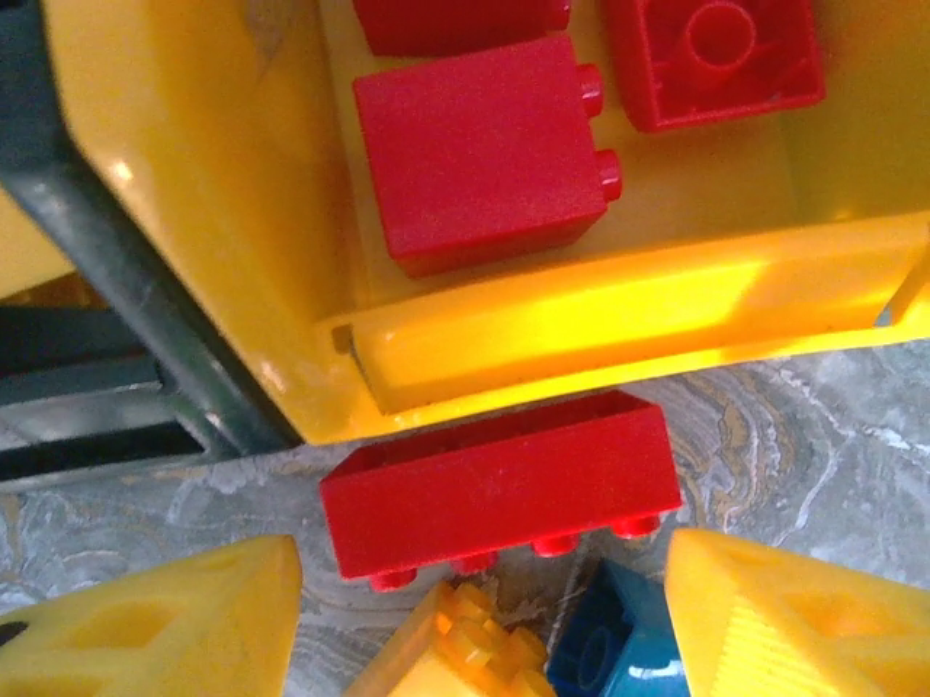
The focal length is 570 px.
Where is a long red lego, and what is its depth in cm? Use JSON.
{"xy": [502, 487], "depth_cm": 10.2}
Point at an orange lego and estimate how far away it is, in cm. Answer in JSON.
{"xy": [451, 654], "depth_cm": 10.6}
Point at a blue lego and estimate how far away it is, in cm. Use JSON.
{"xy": [618, 654], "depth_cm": 10.6}
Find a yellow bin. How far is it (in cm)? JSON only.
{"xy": [218, 174], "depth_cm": 6.3}
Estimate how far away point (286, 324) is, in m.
0.079
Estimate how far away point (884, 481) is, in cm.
13.2
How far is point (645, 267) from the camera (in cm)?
8.6
